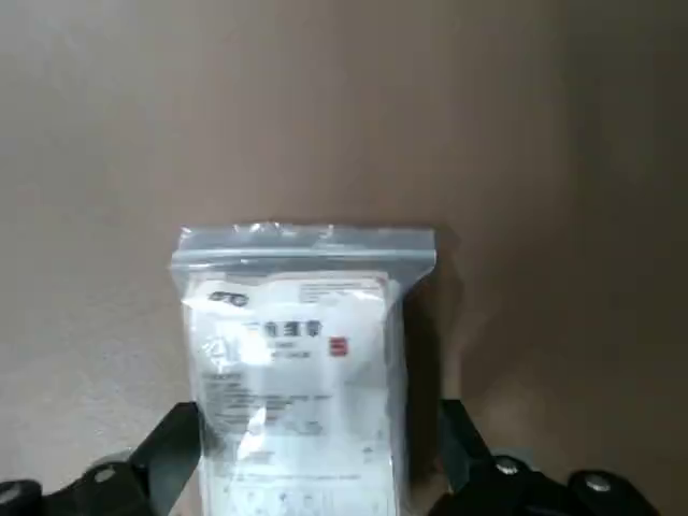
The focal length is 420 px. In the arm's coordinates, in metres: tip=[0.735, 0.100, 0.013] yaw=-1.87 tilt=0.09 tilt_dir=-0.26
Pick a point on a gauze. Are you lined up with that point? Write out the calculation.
Gauze: pixel (297, 371)
Spot straight below the gripper: (322, 405)
Gap right in the image ≈ -0.005 m
Gap up in the image ≈ 0.020 m
Image right, in the arm's axes = (cos(yaw), sin(yaw)) = (cos(-1.87), sin(-1.87)) = (-0.295, -0.956)
Image up, in the arm's axes = (-sin(yaw), cos(yaw)) = (0.956, -0.295)
Move = gap right × image right + gap up × image up = -0.005 × (-0.295, -0.956) + 0.020 × (0.956, -0.295) = (0.021, -0.001) m
Target = tip + move = (0.735, 0.100) + (0.021, -0.001) = (0.756, 0.099) m
Length of the move = √(0.021² + (-0.001)²) = 0.021 m
Lined up (within 0.02 m)? 0.021 ≥ 0.02, so no
